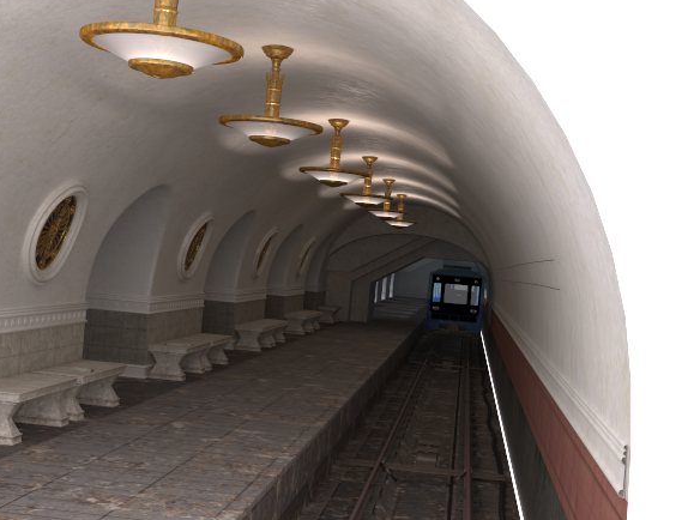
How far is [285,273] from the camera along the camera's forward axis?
1102 inches

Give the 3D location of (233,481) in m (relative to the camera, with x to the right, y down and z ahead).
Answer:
(-1.00, 1.95, 9.37)

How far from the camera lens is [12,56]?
8379mm

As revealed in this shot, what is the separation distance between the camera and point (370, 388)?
769 inches

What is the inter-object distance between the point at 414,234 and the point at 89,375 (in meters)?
22.9

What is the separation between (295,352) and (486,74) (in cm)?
1643

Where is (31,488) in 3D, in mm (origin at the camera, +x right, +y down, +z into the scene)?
(-2510, 1819, 8474)

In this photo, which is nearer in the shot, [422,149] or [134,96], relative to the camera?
[134,96]

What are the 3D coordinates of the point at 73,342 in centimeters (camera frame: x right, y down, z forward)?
(-335, 101, 1306)

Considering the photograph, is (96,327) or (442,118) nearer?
(442,118)

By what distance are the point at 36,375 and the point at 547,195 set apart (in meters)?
6.52

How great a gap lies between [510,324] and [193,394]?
6.73m

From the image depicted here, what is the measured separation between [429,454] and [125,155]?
7.15 meters

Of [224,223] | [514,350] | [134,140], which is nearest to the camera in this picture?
[134,140]

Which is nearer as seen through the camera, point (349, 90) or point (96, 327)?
point (349, 90)

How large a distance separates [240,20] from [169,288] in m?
8.47

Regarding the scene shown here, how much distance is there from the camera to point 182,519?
7.90 m

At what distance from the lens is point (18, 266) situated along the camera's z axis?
11185mm

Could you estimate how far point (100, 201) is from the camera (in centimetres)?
1272

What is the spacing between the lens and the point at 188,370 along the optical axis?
17.3 metres

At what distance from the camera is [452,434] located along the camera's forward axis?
67.4 feet

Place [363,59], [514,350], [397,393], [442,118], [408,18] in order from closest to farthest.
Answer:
[408,18], [363,59], [442,118], [514,350], [397,393]

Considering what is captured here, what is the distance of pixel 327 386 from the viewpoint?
17.0 meters
